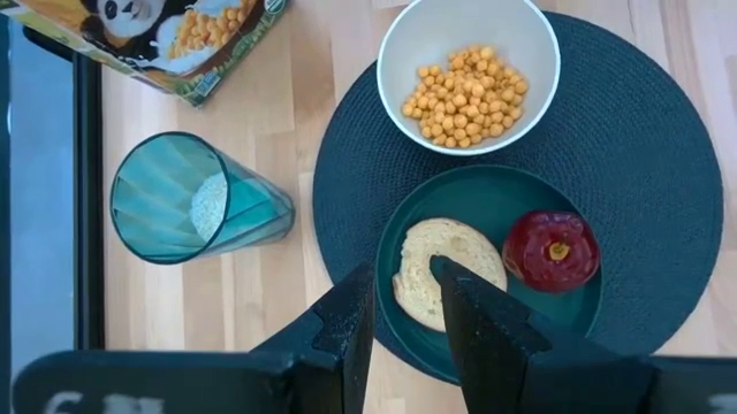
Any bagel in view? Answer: Yes
